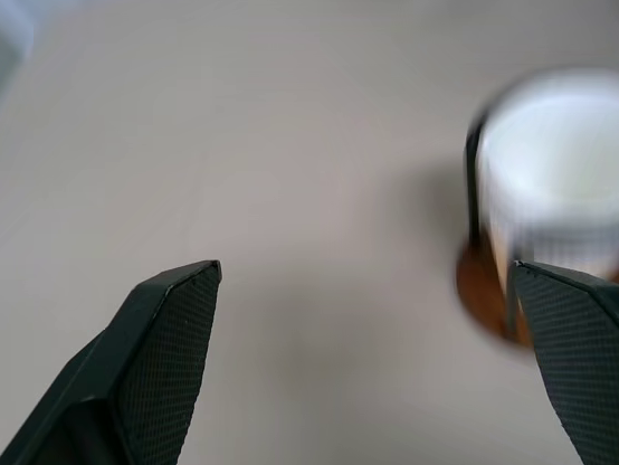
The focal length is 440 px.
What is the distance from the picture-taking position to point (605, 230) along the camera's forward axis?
0.562 ft

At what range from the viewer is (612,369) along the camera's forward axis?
2.66 inches

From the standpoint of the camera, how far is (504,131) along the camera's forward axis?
0.671 ft

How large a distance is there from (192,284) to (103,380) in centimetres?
2.9

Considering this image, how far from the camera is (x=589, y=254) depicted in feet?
0.603

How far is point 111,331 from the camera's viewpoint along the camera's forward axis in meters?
0.067

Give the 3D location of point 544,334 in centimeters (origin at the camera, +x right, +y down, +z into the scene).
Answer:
(4.9, 2.1, 8.9)

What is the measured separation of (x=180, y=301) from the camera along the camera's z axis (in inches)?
3.13

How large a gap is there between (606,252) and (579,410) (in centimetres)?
13.3

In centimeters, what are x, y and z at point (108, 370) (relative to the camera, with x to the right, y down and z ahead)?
(-2.7, 1.9, 6.0)

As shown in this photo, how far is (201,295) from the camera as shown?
92mm

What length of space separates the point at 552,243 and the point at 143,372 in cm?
17.8

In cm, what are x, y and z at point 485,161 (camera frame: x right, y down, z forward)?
(8.2, -3.3, 20.4)

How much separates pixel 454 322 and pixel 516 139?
0.407ft

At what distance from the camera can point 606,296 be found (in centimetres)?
7.2

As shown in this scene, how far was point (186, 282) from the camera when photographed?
0.083m
